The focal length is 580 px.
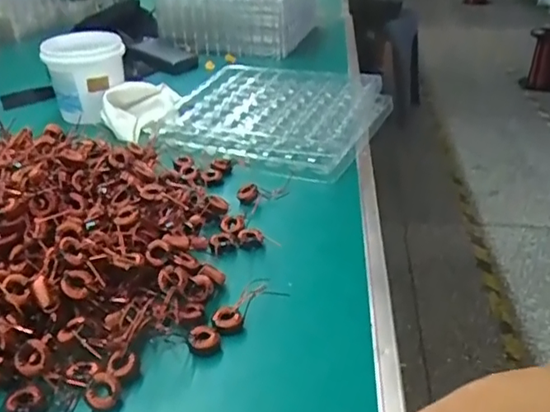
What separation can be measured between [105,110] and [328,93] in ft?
1.132

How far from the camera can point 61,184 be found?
591mm

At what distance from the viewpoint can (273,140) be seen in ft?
2.597

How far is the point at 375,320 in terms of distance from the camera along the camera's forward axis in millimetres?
511

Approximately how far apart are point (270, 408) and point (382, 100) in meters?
0.578

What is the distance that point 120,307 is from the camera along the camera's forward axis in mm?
516

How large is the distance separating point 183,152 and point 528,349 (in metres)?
1.103

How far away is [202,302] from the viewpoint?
1.752ft

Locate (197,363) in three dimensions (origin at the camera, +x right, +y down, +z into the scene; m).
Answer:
(-0.065, 0.132, 0.485)

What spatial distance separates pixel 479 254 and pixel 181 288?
1448 millimetres

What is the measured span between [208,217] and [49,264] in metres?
0.206

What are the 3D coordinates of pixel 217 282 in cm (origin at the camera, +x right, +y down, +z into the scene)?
(-5.5, 7.3, 55.4)

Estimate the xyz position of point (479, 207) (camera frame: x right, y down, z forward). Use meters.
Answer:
(0.735, 0.004, 2.092)

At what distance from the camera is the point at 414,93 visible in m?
2.433

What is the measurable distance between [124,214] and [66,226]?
59mm

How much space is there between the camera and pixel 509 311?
156.9cm

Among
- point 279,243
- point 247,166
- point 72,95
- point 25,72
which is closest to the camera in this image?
point 279,243

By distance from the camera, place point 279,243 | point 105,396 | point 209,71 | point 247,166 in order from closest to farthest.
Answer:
point 105,396, point 279,243, point 247,166, point 209,71

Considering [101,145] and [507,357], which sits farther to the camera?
[507,357]

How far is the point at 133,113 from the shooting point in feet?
2.997

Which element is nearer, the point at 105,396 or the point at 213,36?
the point at 105,396

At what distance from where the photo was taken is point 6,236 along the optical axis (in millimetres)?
507

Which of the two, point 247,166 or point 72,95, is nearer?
point 247,166
